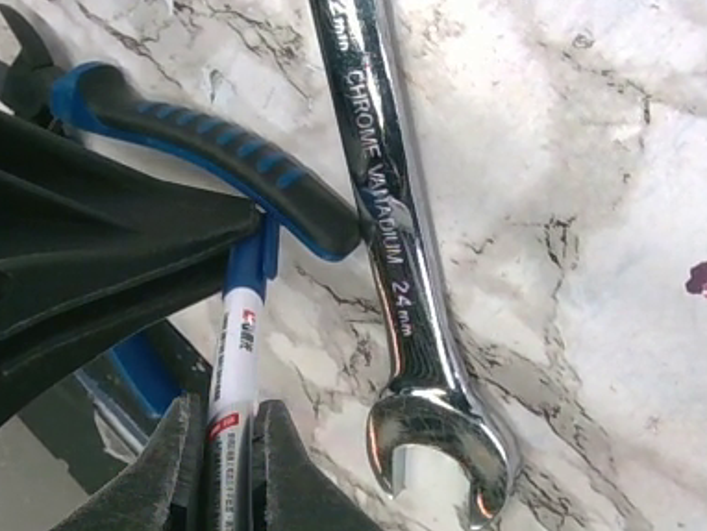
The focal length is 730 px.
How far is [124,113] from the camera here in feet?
0.713

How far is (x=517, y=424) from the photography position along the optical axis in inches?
8.29

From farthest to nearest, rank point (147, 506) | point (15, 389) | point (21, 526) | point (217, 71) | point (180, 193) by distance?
1. point (21, 526)
2. point (217, 71)
3. point (180, 193)
4. point (15, 389)
5. point (147, 506)

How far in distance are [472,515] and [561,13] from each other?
0.470 ft

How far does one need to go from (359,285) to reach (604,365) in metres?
0.071

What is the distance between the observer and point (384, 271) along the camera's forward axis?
0.673 feet

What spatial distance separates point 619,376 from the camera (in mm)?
192

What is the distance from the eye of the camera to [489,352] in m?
0.207

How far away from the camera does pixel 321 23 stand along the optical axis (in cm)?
18.9

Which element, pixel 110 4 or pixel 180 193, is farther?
pixel 110 4

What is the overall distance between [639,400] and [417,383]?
5.8cm

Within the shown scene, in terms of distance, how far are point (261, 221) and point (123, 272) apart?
47mm

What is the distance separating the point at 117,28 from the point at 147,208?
7.6 cm

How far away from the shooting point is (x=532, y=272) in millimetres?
194

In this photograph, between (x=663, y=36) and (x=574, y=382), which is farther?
(x=574, y=382)

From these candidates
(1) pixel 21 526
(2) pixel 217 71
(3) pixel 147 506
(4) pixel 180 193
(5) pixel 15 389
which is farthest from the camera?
(1) pixel 21 526

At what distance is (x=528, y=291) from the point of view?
196mm

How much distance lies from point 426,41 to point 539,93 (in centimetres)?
3.1

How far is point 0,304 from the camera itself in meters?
0.144

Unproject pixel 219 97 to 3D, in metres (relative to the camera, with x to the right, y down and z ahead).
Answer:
(-0.041, -0.051, 0.221)

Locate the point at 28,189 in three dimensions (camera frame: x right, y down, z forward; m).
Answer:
(-0.079, -0.019, 0.170)

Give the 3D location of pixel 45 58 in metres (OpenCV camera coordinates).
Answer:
(-0.103, -0.069, 0.236)
